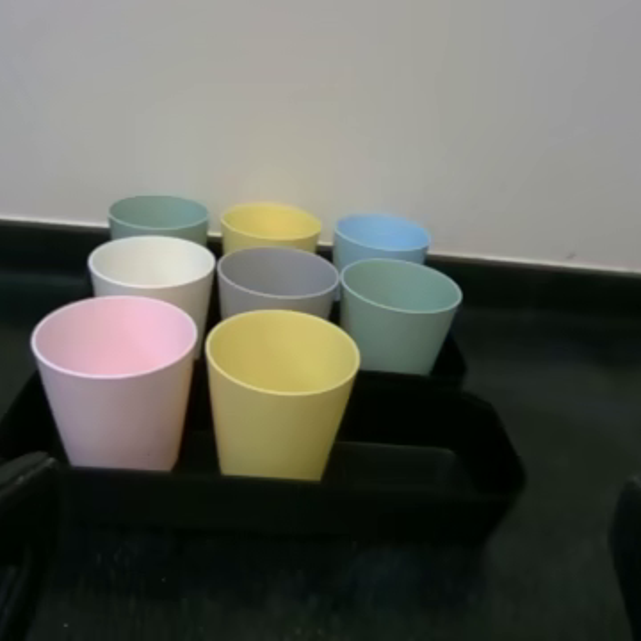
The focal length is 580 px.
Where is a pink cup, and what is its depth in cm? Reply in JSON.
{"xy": [113, 340], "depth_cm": 30.9}
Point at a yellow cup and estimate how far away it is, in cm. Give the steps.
Pixel: (282, 357)
Edge pixels: (274, 475), (285, 310)
Apparent size = sqrt((285 - 274)^2 + (475 - 310)^2) = 165 px
True size: about 8.8 cm
Distance from the camera = focal length * true size / apparent size = 580 * 8.8 / 165 = 30.9 cm
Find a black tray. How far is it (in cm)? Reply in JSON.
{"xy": [433, 456], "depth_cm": 35.8}
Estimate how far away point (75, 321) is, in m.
0.292
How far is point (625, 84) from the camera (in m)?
0.455
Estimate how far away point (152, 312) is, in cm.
30.9
